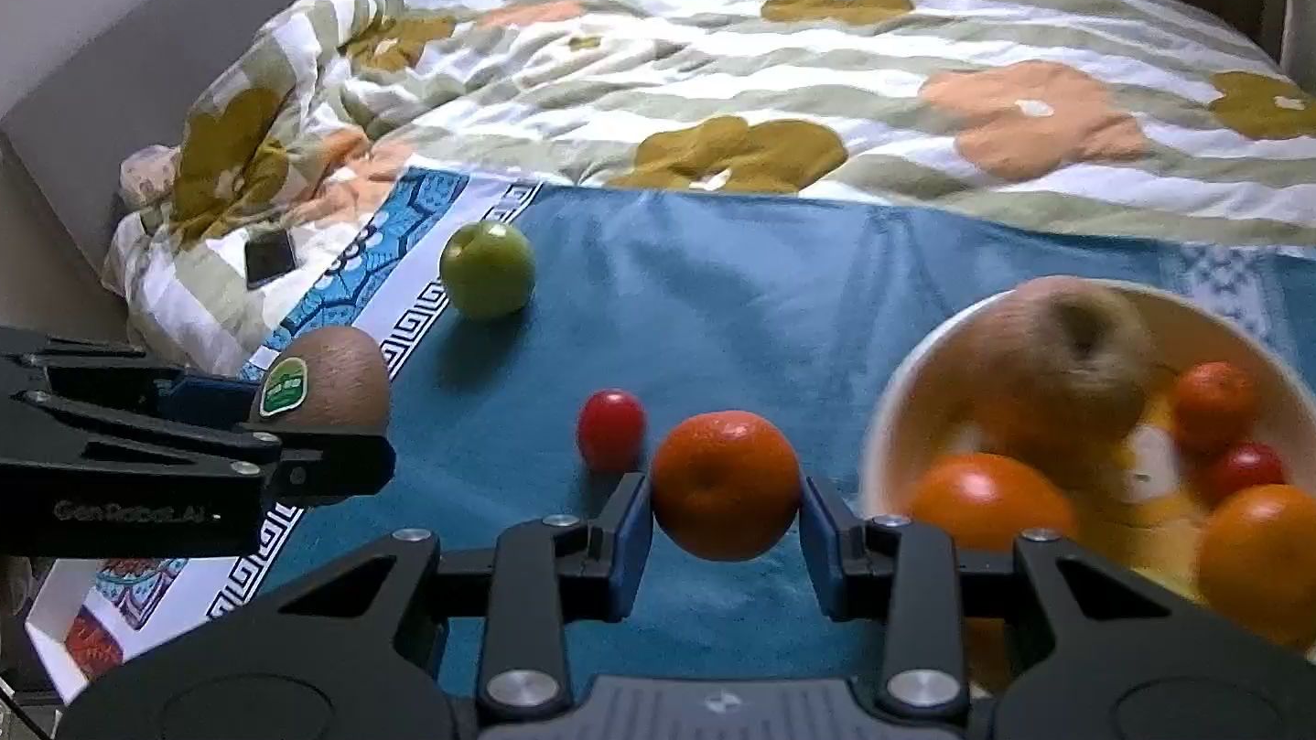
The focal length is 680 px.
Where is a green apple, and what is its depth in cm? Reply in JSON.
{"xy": [490, 268], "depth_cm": 33.9}
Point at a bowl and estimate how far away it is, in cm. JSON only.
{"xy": [1146, 524], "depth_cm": 21.9}
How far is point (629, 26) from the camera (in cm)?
109.8
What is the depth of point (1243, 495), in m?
0.177
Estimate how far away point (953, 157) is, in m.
0.721
